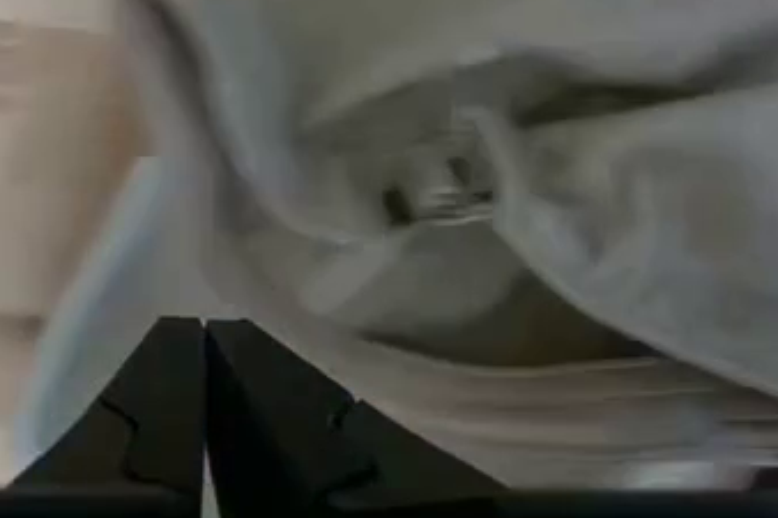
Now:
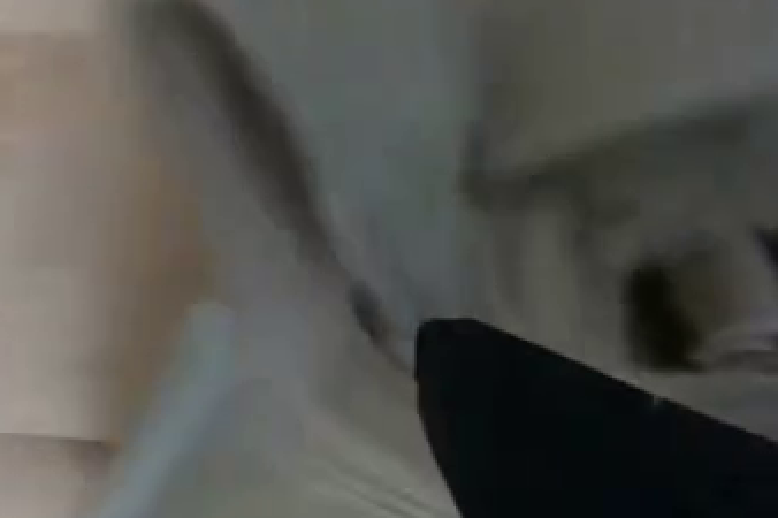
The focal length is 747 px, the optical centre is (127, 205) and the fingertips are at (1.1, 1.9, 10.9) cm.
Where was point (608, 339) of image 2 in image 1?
[362, 227]
